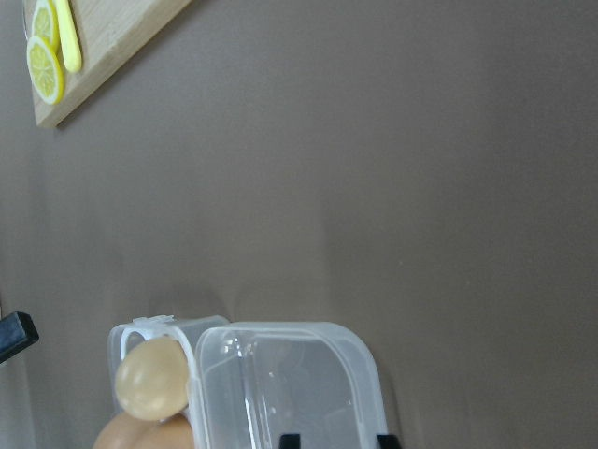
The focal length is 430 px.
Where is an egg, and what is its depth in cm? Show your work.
Pixel: (152, 374)
Opposite edges: (151, 340), (151, 420)
Size in pixels = 420 − 340 = 80 px
Physical size ≈ 4.1 cm
Distance = focal length × physical size / size in pixels = 430 × 4.1 / 80 = 22.0 cm
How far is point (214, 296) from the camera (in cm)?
26.8
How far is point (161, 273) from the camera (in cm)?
31.3
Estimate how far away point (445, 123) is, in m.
0.16
